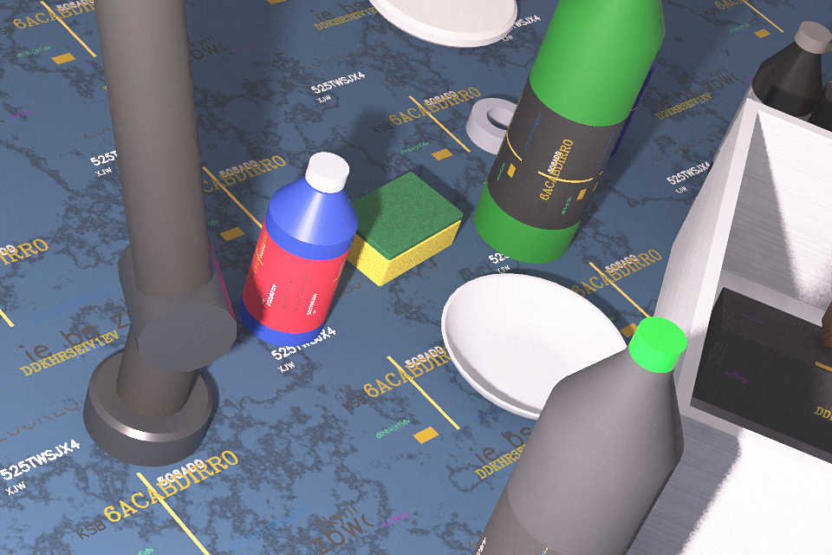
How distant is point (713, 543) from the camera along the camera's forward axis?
1.282 m

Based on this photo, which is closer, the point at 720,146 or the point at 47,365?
the point at 47,365

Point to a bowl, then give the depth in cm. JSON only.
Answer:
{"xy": [523, 338], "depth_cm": 147.8}

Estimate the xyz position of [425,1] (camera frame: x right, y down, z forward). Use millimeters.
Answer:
(9, -269, 1769)

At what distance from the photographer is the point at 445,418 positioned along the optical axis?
4.575 feet

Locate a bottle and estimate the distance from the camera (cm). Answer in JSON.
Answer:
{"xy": [300, 255], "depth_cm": 133.8}

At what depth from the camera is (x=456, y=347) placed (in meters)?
1.433

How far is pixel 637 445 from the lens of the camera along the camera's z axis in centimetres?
106.4

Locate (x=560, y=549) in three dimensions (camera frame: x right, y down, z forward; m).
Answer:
(0.089, 0.167, 1.116)

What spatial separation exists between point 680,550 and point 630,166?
502mm

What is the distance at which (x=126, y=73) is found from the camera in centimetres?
104.4

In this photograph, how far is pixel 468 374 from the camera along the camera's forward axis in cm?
141.8

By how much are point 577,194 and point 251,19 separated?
385 millimetres

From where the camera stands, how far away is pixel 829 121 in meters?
1.666

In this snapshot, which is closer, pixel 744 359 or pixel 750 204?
pixel 744 359

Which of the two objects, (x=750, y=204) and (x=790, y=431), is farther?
(x=750, y=204)

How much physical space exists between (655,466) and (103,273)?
51.9 cm

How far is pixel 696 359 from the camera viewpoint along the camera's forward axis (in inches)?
49.67

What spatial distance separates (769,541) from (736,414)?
0.231 m
